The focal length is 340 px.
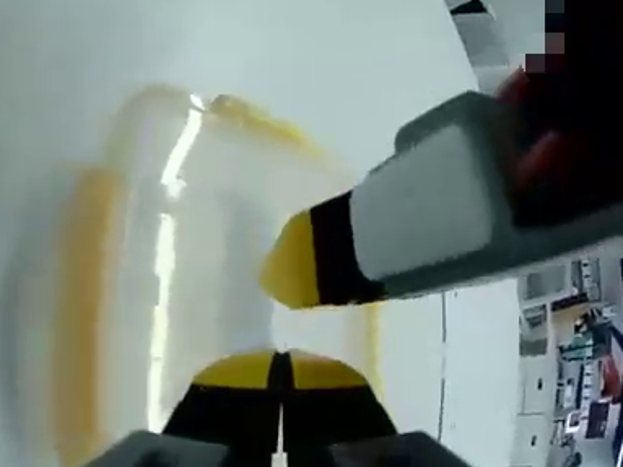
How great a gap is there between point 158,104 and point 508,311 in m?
0.877

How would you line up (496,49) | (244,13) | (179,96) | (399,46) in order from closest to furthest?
(179,96)
(244,13)
(399,46)
(496,49)

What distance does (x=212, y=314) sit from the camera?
196 millimetres

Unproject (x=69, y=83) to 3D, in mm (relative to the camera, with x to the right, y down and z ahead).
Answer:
(-138, -84, 146)

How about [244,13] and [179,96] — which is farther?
[244,13]

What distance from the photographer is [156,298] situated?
17.2 cm

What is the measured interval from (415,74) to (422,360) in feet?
1.542

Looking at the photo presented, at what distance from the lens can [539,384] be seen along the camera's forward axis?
171.3 cm

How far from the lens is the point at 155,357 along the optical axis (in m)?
0.164

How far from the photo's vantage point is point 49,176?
0.137m

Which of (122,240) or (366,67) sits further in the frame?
(366,67)

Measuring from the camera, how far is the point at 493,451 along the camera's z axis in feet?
1.998

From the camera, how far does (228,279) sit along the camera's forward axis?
8.23 inches

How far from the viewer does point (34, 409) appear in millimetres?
109

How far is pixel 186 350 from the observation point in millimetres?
179

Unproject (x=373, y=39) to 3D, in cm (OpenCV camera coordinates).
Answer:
(9.9, -28.7, 45.0)

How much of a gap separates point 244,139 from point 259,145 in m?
0.013

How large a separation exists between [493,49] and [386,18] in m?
1.285

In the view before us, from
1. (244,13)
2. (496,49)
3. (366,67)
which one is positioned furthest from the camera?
(496,49)

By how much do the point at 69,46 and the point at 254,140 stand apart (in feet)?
0.490

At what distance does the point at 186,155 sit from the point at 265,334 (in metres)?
0.128

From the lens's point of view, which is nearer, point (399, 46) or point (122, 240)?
point (122, 240)

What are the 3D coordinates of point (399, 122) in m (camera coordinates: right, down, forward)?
(0.122, -0.148, 0.438)
